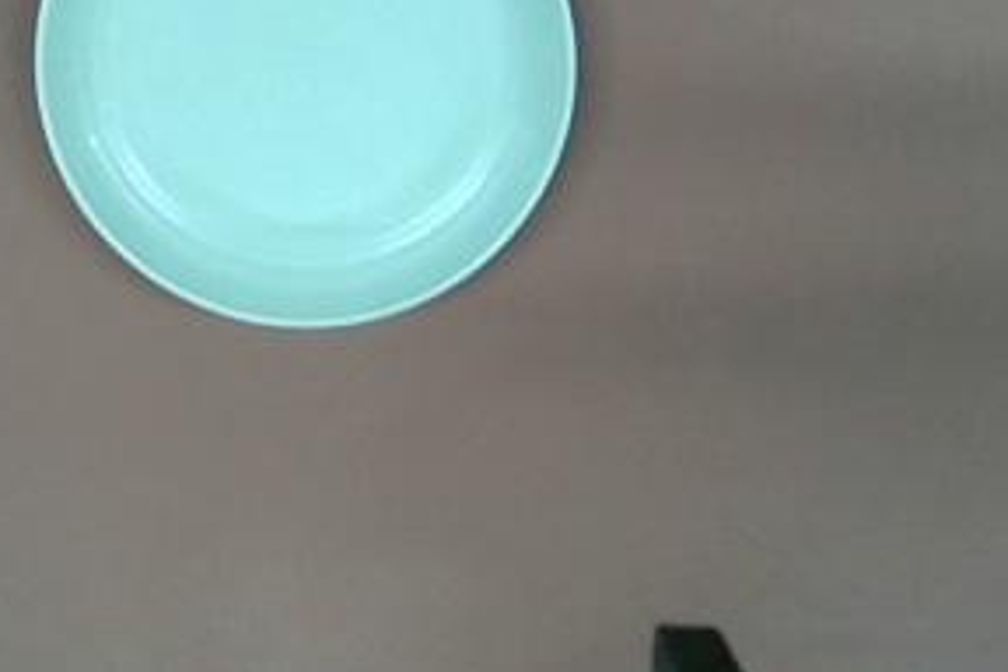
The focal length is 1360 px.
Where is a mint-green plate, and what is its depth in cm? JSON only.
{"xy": [302, 33], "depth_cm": 51.6}
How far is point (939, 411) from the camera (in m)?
0.564
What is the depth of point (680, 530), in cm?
58.0
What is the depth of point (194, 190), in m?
0.532
